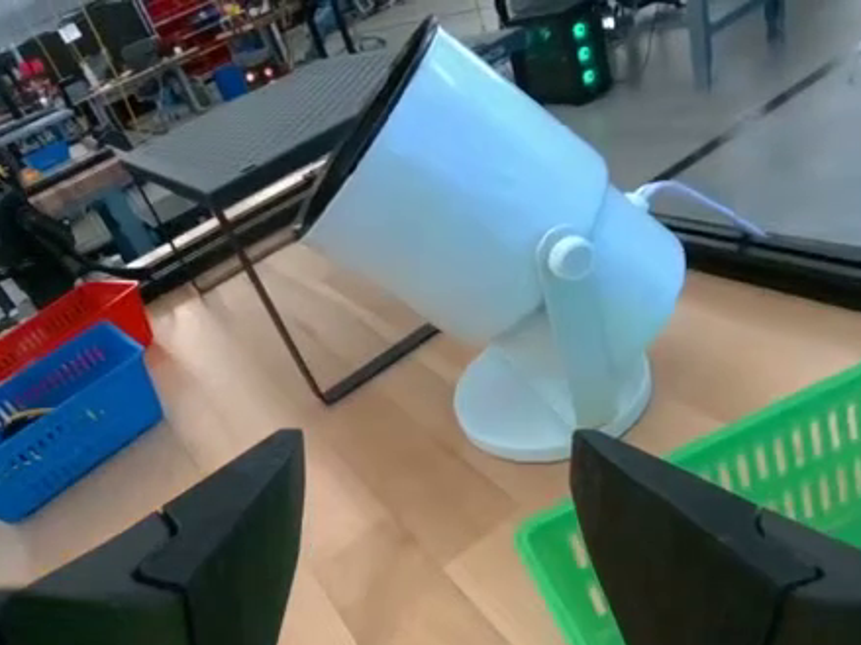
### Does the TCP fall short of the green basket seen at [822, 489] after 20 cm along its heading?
No.

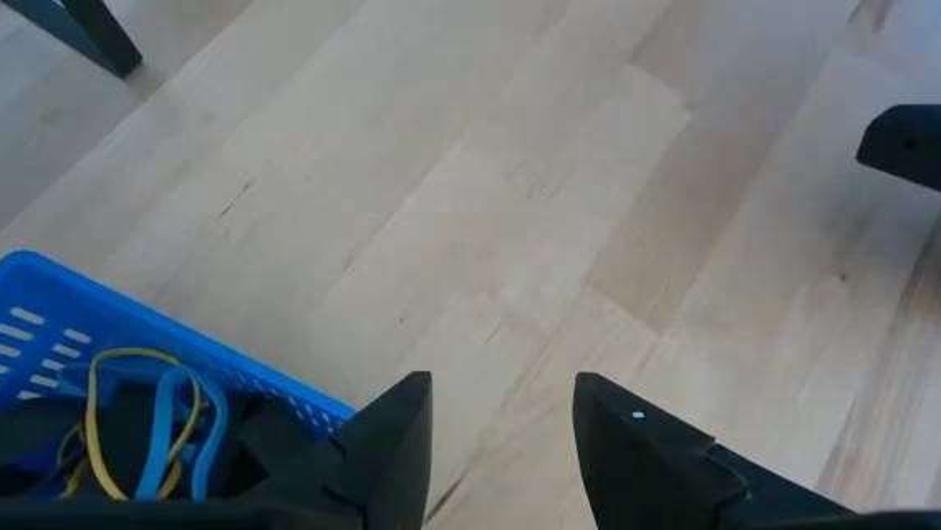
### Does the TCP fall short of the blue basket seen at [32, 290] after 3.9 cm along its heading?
Yes.

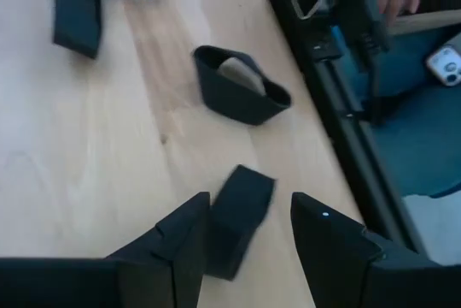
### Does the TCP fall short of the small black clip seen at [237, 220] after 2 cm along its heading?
No.

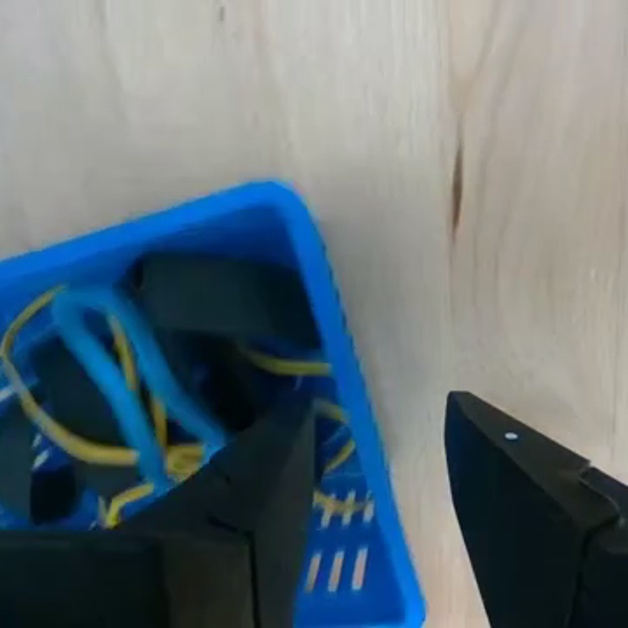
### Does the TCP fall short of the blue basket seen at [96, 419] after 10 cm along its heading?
No.

